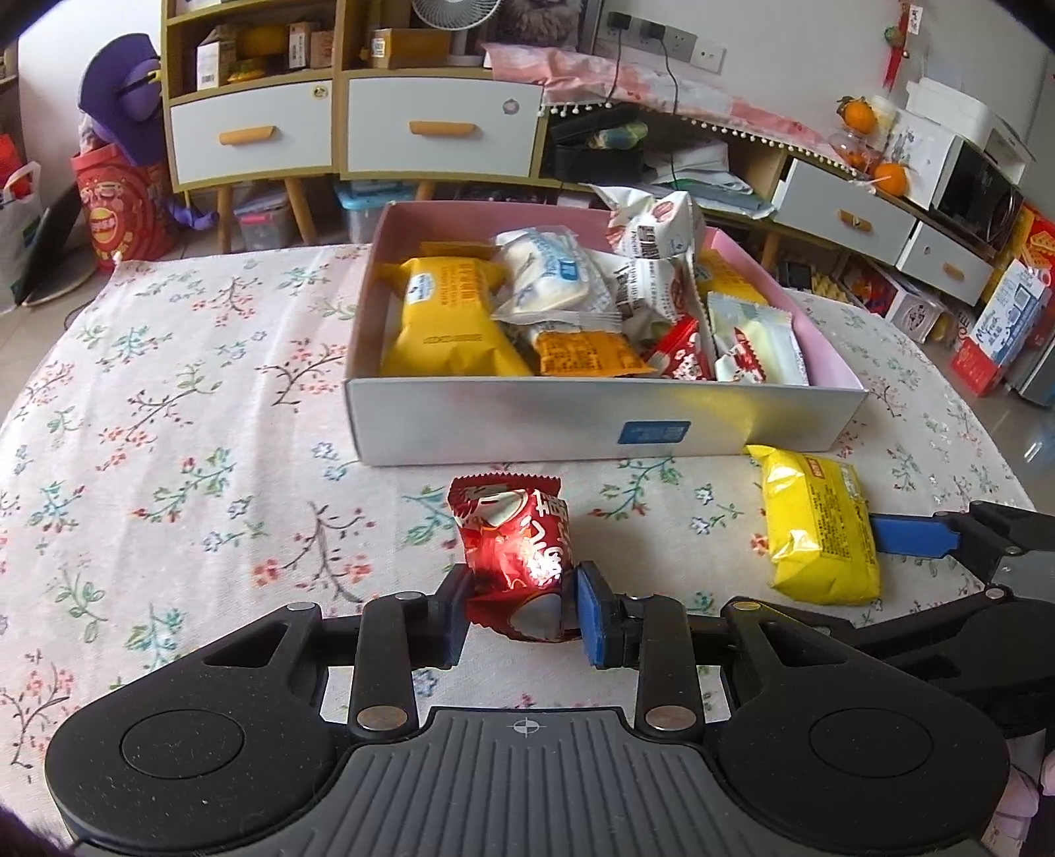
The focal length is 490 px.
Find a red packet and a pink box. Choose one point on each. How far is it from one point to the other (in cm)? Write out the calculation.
Red packet: at (511, 519), depth ≈ 14.4 cm
Pink box: at (404, 420), depth ≈ 18.2 cm
Offset in the image plane ≈ 5.3 cm
Depth offset = 18.2 − 14.4 = 3.8 cm
Total distance = √(offset in the image plane² + depth offset²) = √(5.3² + 3.8²) = 6.5 cm
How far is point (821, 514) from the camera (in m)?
0.179
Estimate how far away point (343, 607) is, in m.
0.159
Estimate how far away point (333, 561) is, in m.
0.170
